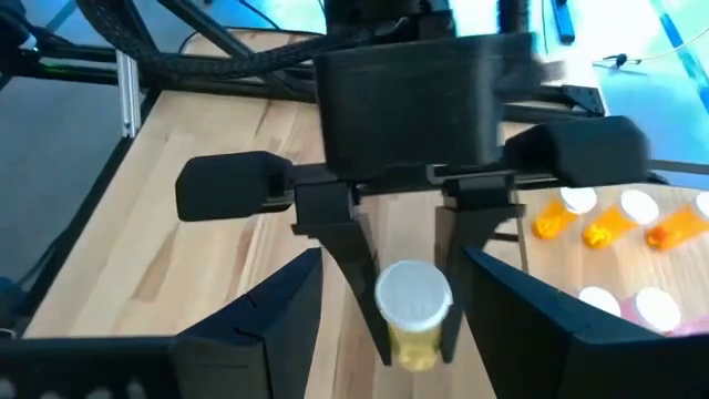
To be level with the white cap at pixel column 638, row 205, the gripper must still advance 157 millimetres.
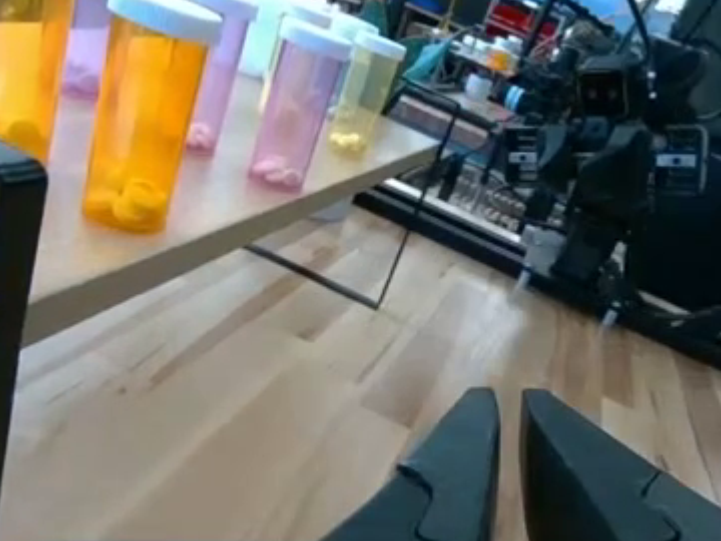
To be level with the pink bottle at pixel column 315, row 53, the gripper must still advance 161 millimetres.
